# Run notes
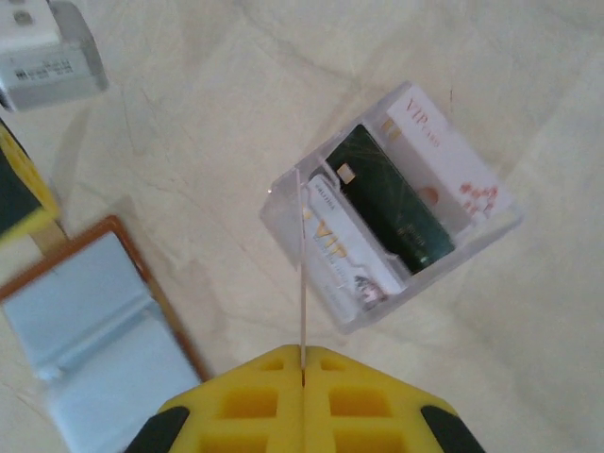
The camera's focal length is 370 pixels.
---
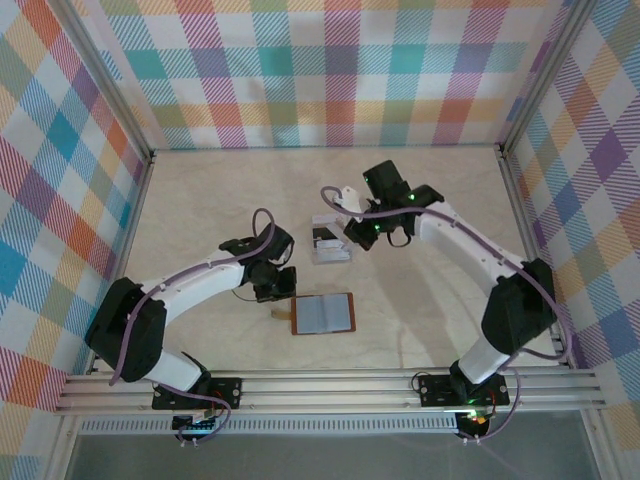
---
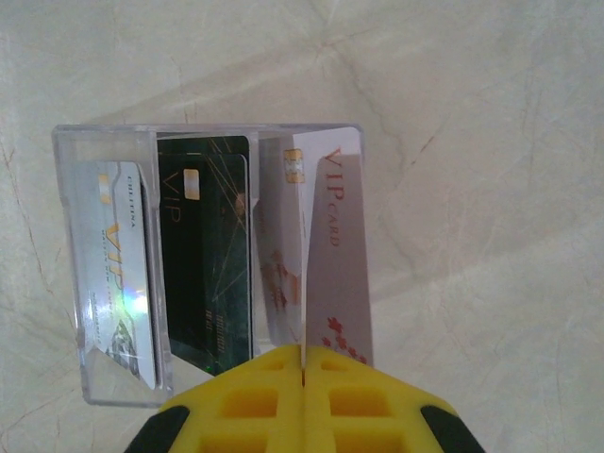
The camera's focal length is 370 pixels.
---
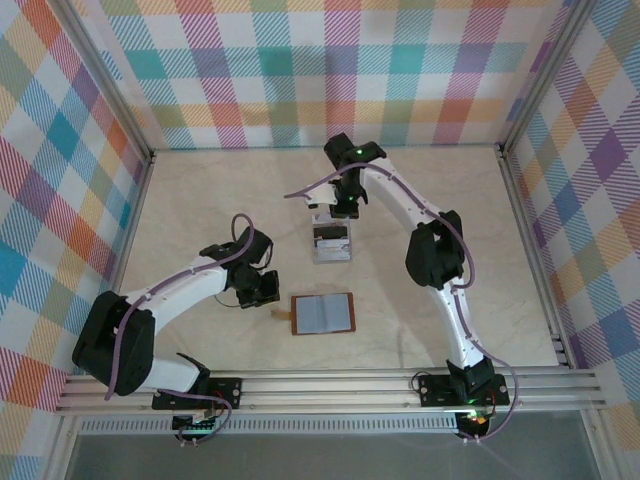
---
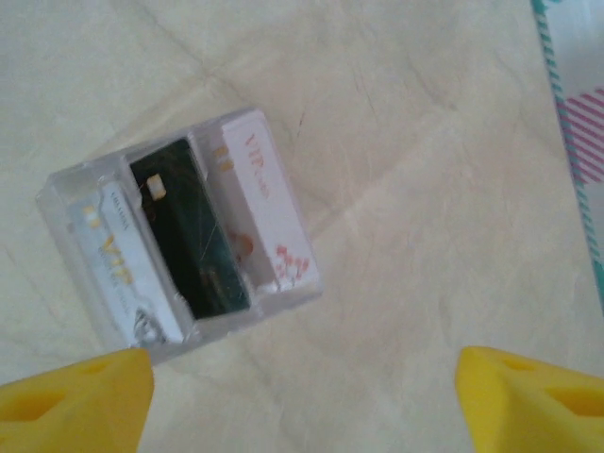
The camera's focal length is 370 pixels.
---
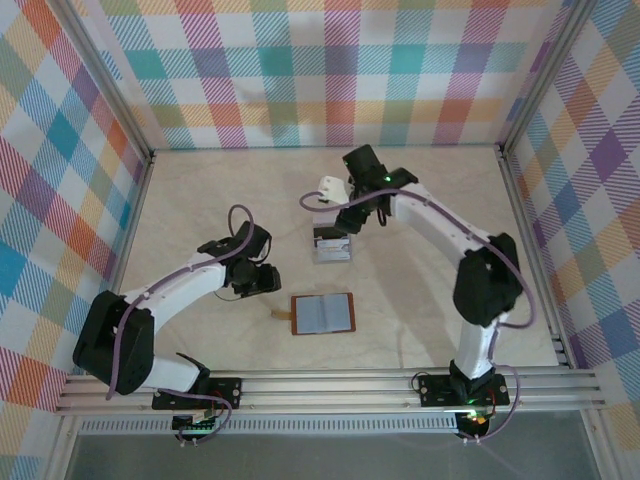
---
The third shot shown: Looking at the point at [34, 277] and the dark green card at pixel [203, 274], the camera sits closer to the dark green card at pixel [203, 274].
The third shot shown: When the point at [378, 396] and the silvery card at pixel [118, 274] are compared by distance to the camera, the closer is the point at [378, 396].
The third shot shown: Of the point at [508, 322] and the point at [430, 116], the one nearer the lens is the point at [430, 116].
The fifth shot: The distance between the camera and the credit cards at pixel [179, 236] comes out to 186 millimeters.
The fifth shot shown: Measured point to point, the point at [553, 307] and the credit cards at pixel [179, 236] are 346 millimeters apart.
